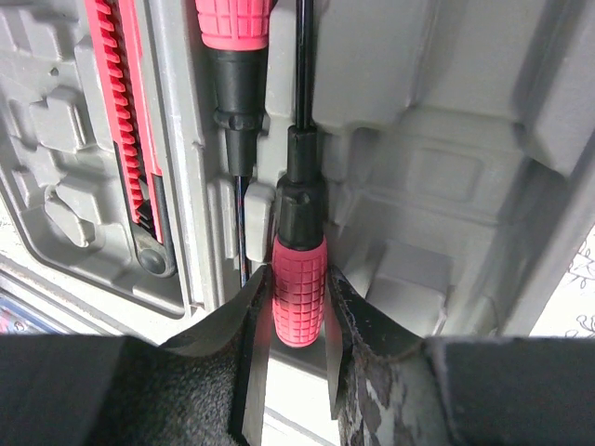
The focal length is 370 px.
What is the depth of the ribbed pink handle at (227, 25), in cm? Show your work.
Real size ~ 1.9 cm
Edge pixels: (200, 25), (268, 25)
Size in the image = 268 - 200 = 68 px
Distance from the camera = focal length * real size / size in the image = 370 * 1.9 / 68 = 10.3 cm
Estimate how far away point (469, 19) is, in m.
0.09
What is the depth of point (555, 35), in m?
0.09
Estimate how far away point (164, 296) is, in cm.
19.2
